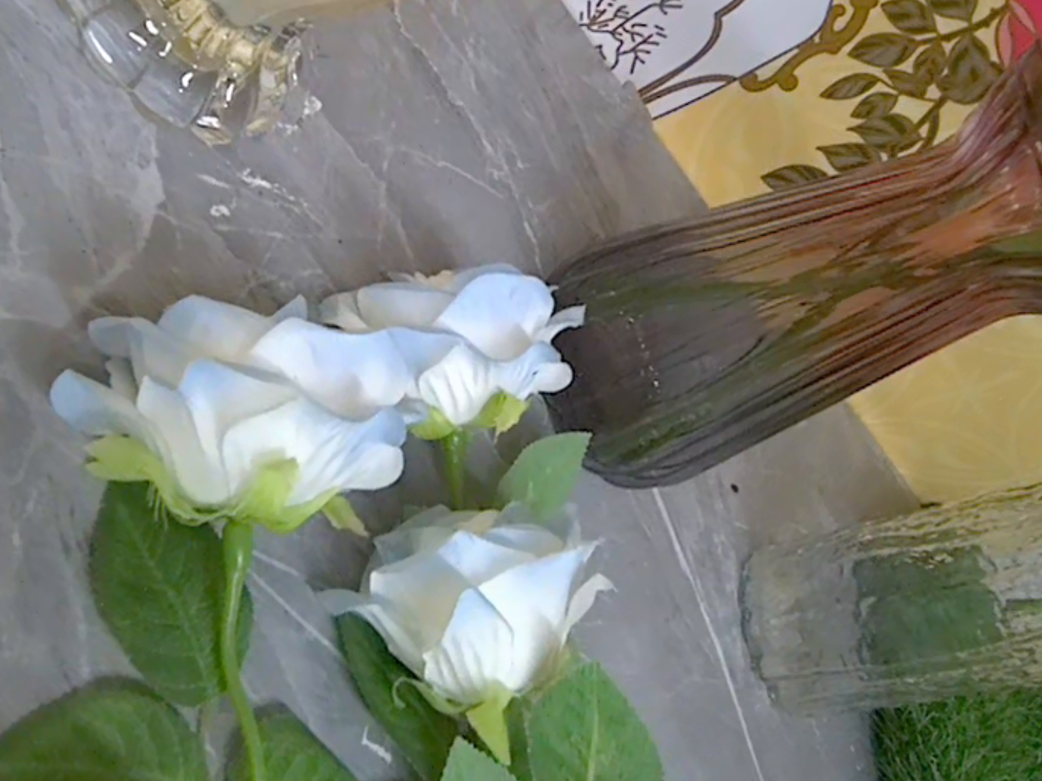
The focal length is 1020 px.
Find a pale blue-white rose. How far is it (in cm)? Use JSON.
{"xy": [247, 410], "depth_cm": 24.9}
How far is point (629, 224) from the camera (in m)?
0.551
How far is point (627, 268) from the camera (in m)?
0.425
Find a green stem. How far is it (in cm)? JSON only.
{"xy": [238, 530], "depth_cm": 27.2}
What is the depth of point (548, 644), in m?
0.302
